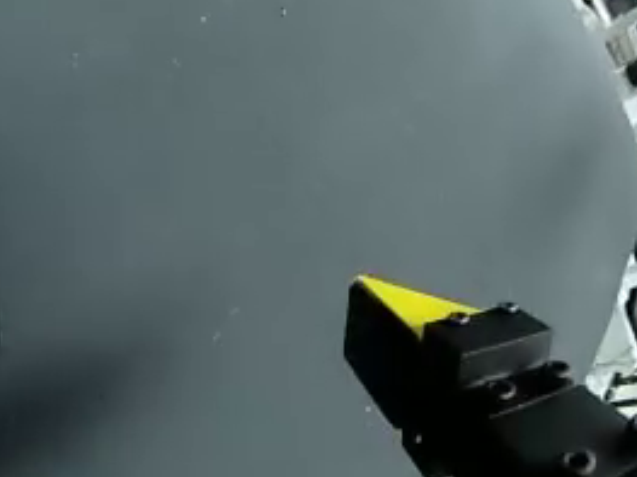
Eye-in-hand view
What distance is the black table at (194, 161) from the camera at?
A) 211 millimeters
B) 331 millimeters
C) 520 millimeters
A
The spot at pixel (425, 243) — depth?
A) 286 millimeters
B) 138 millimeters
A
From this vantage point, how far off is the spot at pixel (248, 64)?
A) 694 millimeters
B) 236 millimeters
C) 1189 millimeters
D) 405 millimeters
B
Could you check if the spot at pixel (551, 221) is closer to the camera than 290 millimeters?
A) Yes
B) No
B
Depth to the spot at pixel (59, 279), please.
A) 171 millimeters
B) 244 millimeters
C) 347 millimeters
A
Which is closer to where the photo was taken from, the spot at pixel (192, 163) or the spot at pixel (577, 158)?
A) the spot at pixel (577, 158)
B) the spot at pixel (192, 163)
B
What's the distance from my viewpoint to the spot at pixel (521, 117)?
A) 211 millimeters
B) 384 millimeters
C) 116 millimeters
B
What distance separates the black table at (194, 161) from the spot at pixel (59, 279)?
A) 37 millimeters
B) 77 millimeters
B
